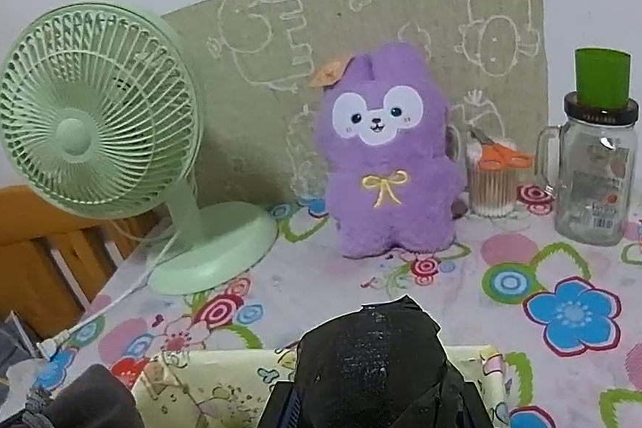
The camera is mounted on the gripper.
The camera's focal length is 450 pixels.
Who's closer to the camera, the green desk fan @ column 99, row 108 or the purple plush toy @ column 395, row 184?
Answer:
The green desk fan.
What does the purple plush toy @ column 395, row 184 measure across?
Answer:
~12.0 cm.
